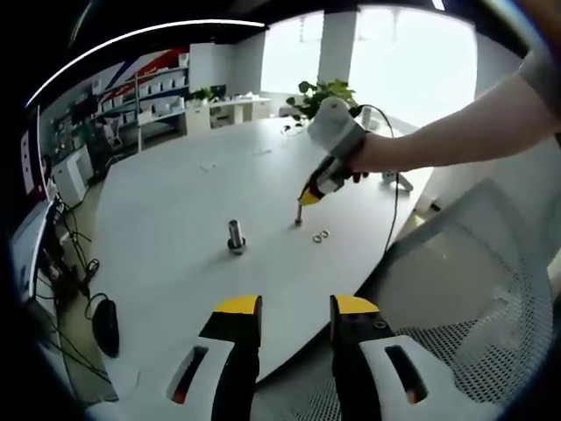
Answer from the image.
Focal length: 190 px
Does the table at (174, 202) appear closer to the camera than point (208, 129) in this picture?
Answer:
yes
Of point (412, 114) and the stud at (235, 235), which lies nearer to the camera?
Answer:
the stud at (235, 235)
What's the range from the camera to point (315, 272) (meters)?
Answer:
0.319 meters
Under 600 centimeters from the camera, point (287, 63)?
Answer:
yes
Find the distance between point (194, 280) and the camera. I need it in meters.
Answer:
0.278 meters
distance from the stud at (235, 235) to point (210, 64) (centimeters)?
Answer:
597.6 centimeters
